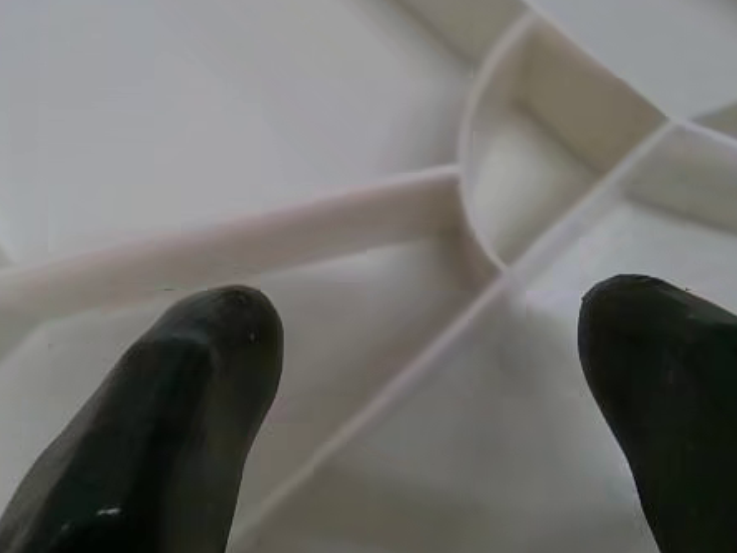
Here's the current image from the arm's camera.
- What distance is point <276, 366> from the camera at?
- around 3.9 inches
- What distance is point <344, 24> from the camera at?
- around 6.0 inches
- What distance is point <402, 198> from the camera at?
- around 5.0 inches
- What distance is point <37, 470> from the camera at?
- around 2.5 inches
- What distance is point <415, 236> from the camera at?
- around 5.1 inches
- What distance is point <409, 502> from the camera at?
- around 4.4 inches
